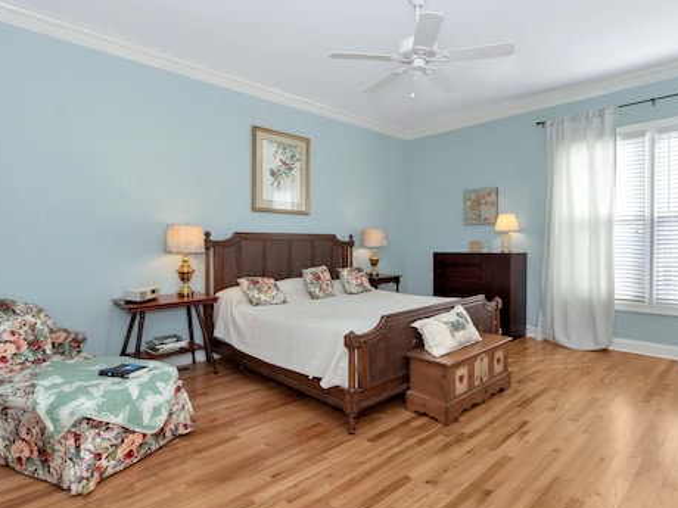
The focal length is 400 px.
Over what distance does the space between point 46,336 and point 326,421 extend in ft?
6.69

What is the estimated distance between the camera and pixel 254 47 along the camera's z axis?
12.0 feet

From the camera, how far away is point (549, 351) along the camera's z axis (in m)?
4.25

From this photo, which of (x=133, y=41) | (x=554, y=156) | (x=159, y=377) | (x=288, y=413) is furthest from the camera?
(x=554, y=156)

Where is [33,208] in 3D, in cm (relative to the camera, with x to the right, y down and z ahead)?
(-236, -36, 331)

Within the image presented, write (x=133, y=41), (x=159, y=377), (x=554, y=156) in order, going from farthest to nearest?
(x=554, y=156), (x=133, y=41), (x=159, y=377)

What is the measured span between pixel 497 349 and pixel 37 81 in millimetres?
4185

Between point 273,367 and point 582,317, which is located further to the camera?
point 582,317

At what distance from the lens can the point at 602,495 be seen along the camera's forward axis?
1872mm

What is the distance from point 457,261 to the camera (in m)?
5.14

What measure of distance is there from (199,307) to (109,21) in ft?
8.13

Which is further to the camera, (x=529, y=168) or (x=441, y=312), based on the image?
(x=529, y=168)

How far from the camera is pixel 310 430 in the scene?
8.82 ft

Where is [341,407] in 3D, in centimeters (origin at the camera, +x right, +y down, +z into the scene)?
(3, 103, 272)

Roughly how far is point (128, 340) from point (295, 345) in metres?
1.66

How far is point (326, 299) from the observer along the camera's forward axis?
4.22 meters

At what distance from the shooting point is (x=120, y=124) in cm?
369

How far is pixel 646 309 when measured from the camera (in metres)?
3.99

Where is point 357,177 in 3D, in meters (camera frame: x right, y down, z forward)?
(0.28, -1.07, 5.61)

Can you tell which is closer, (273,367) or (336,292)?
(273,367)

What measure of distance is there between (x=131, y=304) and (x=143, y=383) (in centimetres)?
123

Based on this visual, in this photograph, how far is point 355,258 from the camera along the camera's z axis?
5.62m

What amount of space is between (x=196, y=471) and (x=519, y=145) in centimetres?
481
